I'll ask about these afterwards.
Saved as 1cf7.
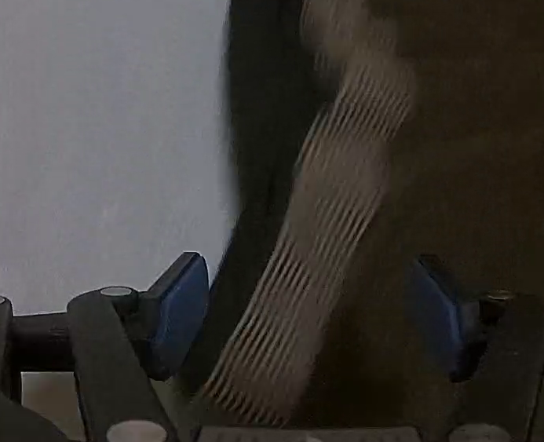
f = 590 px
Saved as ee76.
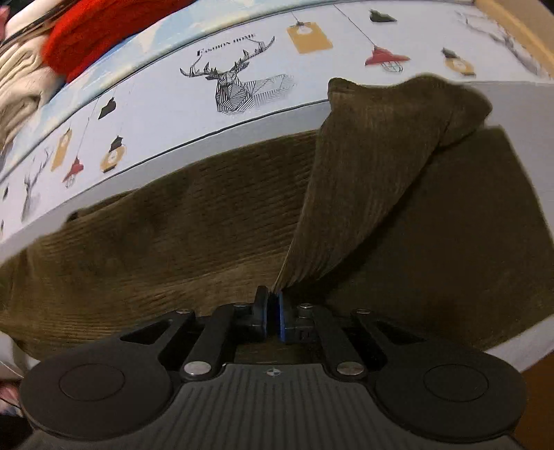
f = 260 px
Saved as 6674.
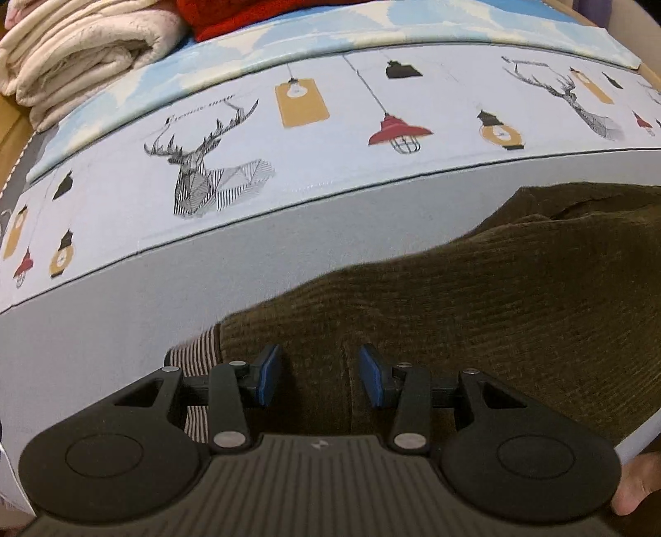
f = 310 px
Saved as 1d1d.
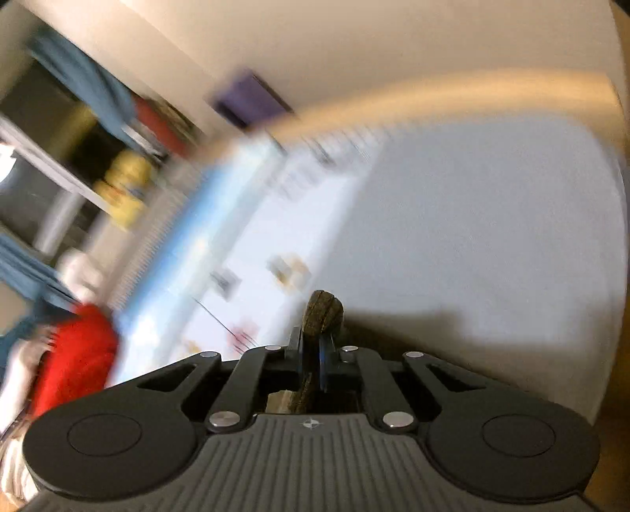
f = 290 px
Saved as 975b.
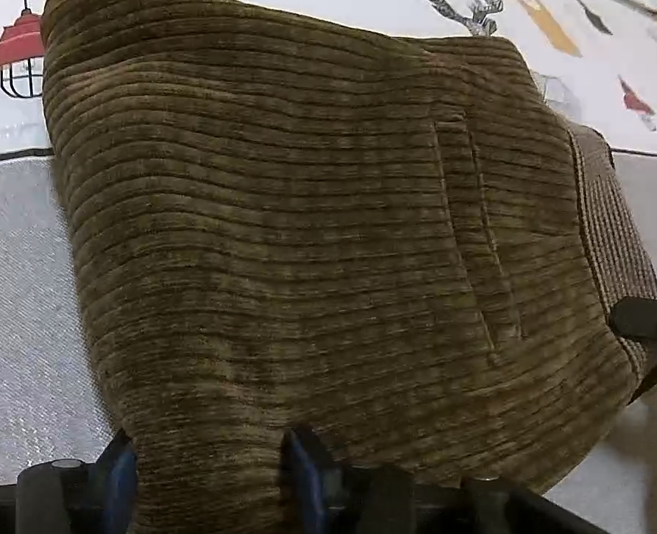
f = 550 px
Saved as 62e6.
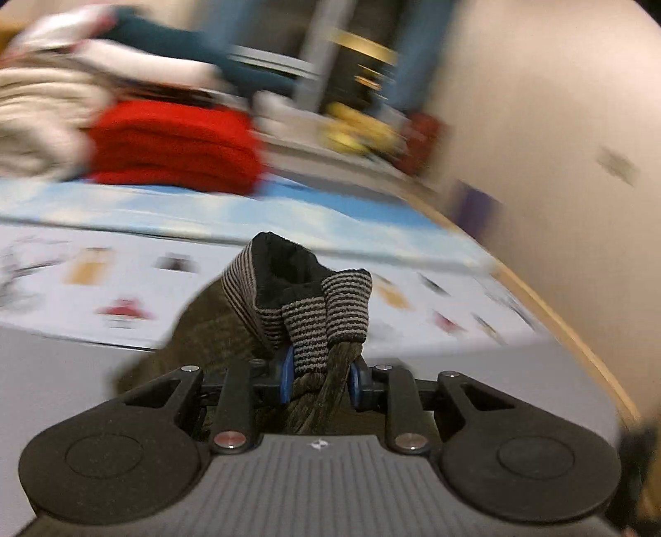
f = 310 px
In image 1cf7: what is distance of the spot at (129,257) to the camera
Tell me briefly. Maybe 0.236 meters.
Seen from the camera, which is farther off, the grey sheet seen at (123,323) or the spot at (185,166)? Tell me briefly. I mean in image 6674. The spot at (185,166) is deeper.
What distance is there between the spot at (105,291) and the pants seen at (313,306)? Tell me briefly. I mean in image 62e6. Somewhere around 0.449 meters.
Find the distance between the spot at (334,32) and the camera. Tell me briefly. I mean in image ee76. The camera is 0.358 meters from the spot at (334,32).
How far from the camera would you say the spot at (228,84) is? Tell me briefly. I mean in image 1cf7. Estimated at 0.257 meters.
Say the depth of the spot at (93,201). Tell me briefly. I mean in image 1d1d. It's about 1.695 meters away.
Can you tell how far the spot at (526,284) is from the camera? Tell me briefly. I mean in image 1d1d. Close to 0.211 meters.
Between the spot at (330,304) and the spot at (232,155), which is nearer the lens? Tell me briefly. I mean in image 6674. The closer one is the spot at (330,304).
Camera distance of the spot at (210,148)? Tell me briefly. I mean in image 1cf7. Somewhere near 0.250 meters.
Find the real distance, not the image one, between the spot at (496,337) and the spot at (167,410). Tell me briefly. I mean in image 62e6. ~0.750 meters
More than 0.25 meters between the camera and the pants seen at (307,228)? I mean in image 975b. no
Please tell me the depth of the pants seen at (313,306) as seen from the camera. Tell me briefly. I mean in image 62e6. Depth: 0.134 meters.
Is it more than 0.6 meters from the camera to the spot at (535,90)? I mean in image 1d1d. no
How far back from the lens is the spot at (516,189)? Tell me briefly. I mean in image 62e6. It's about 1.285 meters away.
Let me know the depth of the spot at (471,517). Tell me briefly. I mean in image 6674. 0.036 meters, roughly.
